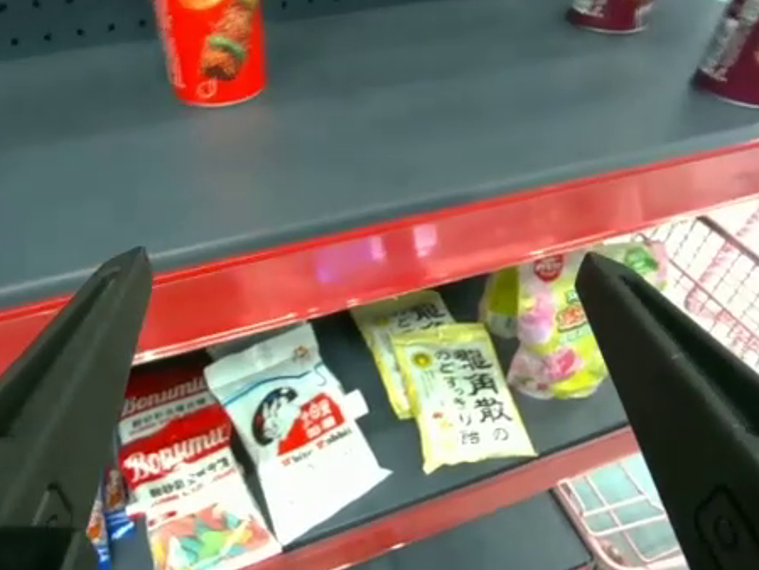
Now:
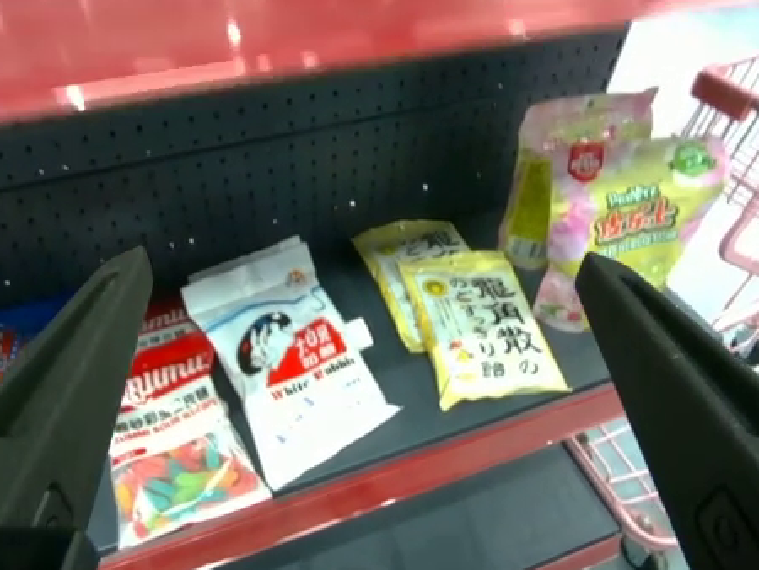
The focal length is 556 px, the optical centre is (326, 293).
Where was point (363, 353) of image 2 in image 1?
[359, 422]
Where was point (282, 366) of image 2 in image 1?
[290, 437]
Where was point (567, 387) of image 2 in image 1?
[534, 452]
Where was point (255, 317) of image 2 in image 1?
[266, 392]
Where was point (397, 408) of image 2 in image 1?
[388, 472]
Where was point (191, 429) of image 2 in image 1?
[214, 493]
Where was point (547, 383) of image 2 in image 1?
[516, 449]
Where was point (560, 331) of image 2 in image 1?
[531, 398]
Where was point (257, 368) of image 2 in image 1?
[268, 439]
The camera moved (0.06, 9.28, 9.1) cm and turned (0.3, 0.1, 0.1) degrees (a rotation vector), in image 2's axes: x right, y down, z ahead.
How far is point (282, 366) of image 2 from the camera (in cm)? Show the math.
In image 1: (290, 437)
Lens distortion: small
Corrected for the turn = (290, 437) rotated by (-0.3, -0.1, -0.1) degrees = (289, 440)
Disparity in y = 440 − 366 = 74 px
Pixels from centre = 440 − 293 = 147 px
Depth = (focal length × move down − pixels from centre × move ahead) ÷ disparity = (556 × 9.28 − 147 × 9.1) ÷ 74 = (5159.68 − 1337.7) ÷ 74 = 3821.98 ÷ 74 = 51.6 cm
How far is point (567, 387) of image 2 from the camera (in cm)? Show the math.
In image 1: (534, 452)
Lens distortion: small
Corrected for the turn = (534, 452) rotated by (-0.3, -0.1, -0.1) degrees = (533, 455)
Disparity in y = 455 − 387 = 68 px
Pixels from centre = 455 − 293 = 162 px
Depth = (focal length × move down − pixels from centre × move ahead) ÷ disparity = (556 × 9.28 − 162 × 9.1) ÷ 68 = (5159.68 − 1474.2) ÷ 68 = 3685.48 ÷ 68 = 54.2 cm
